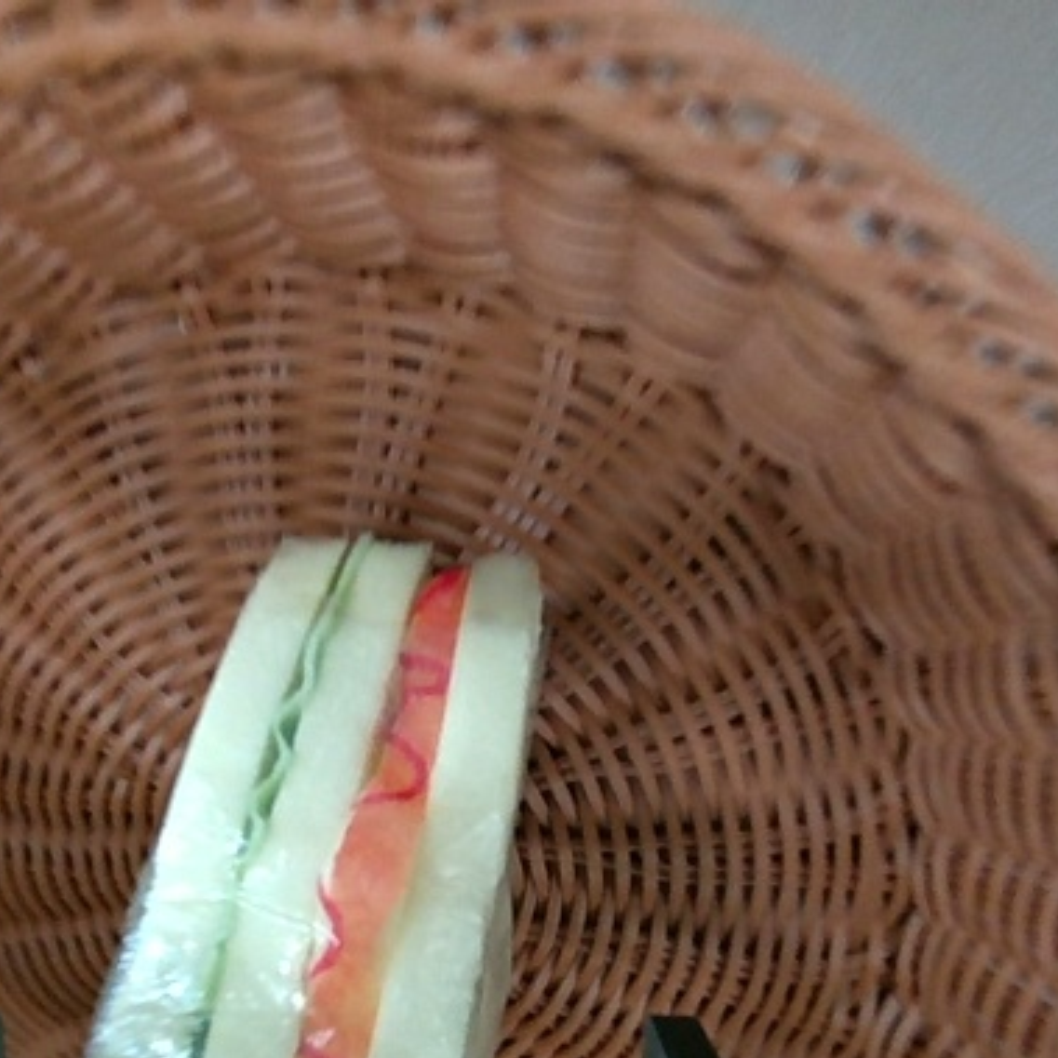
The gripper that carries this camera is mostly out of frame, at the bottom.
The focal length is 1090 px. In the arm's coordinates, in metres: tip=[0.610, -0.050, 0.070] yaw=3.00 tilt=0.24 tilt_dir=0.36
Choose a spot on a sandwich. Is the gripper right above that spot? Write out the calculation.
Sandwich: at (322, 978)
Going straight down, the gripper lands at: (332, 1031)
Offset right in the image ≈ 0.003 m
Offset up in the image ≈ 0.017 m
Image right, in the arm's axes = (cos(yaw), sin(yaw)) = (cos(3.00), sin(3.00)) = (-0.990, 0.141)
Image up, in the arm's axes = (-sin(yaw), cos(yaw)) = (-0.141, -0.990)
Move = offset right × image right + offset up × image up = 0.003 × (-0.990, 0.141) + 0.017 × (-0.141, -0.990) = (-0.005, -0.016) m
Goal = tip + move = (0.610, -0.050) + (-0.005, -0.016) = (0.605, -0.066) m
Distance to move = √((-0.005)² + (-0.016)²) = 0.017 m
Lined up (within 0.02 m)? 0.017 < 0.02, so yes
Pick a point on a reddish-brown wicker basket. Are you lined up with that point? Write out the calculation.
Reddish-brown wicker basket: at (855, 699)
Going straight down, the gripper lands at: (332, 1031)
Offset right in the image ≈ 0.080 m
Offset up in the image ≈ 0.041 m
Image right, in the arm's axes = (cos(yaw), sin(yaw)) = (cos(3.00), sin(3.00)) = (-0.990, 0.141)
Image up, in the arm's axes = (-sin(yaw), cos(yaw)) = (-0.141, -0.990)
Move = offset right × image right + offset up × image up = 0.080 × (-0.990, 0.141) + 0.041 × (-0.141, -0.990) = (-0.085, -0.029) m
Goal = tip + move = (0.610, -0.050) + (-0.085, -0.029) = (0.525, -0.079) m
Distance to move = √((-0.085)² + (-0.029)²) = 0.090 m
Lined up (within 0.02 m)? 0.090 ≥ 0.02, so no
